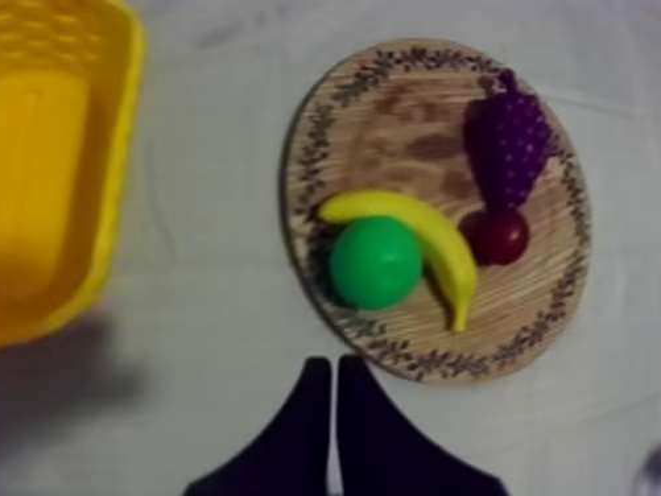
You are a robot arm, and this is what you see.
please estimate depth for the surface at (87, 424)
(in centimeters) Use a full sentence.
From the lens, the surface at (87, 424) is about 34.4 centimetres away.
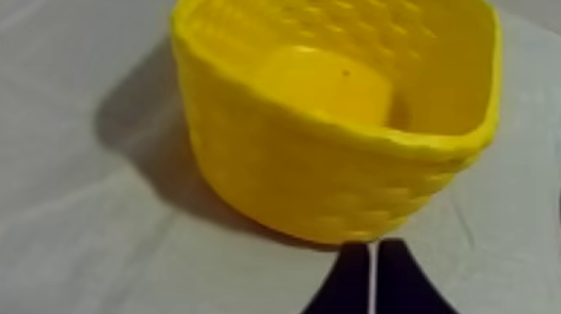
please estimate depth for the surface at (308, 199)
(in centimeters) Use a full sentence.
From the lens, the surface at (308, 199) is about 32.0 centimetres away.
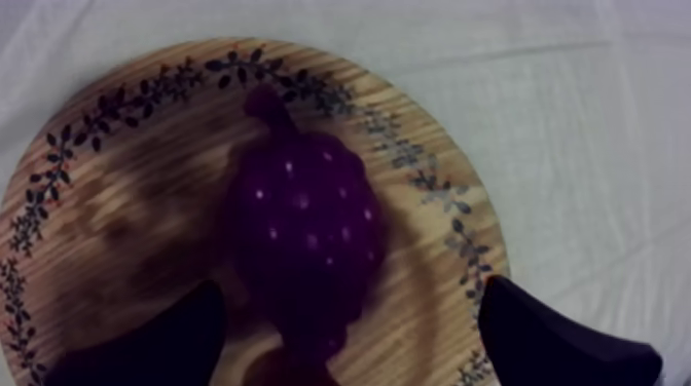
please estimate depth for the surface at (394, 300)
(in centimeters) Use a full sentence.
From the lens, the surface at (394, 300) is about 21.8 centimetres away.
